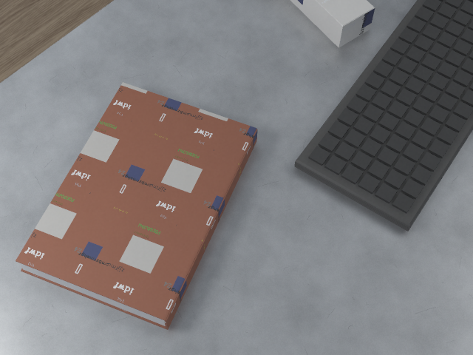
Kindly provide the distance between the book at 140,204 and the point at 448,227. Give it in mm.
300 mm

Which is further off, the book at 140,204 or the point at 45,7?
The point at 45,7

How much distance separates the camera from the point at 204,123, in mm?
817 mm

